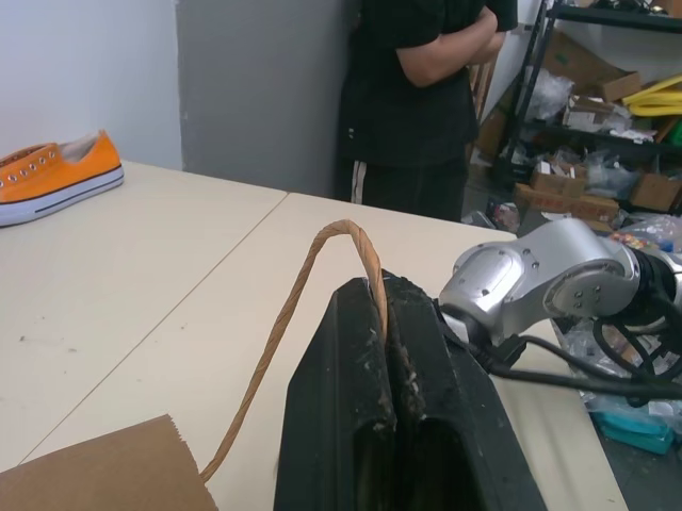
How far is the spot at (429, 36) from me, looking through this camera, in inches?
Roughly 32.5in.
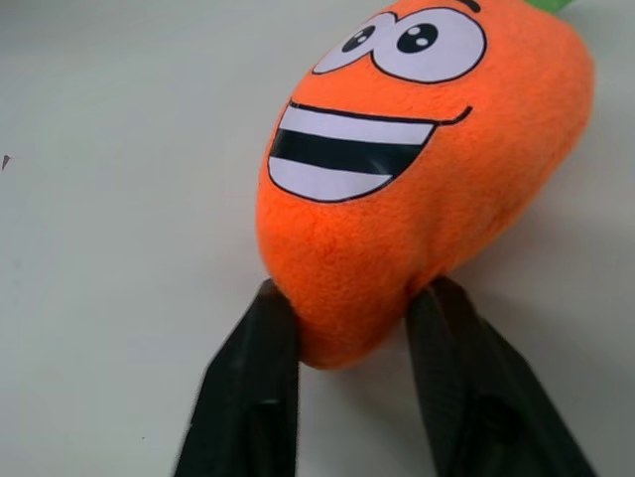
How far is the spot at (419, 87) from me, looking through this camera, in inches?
Roughly 3.3in.
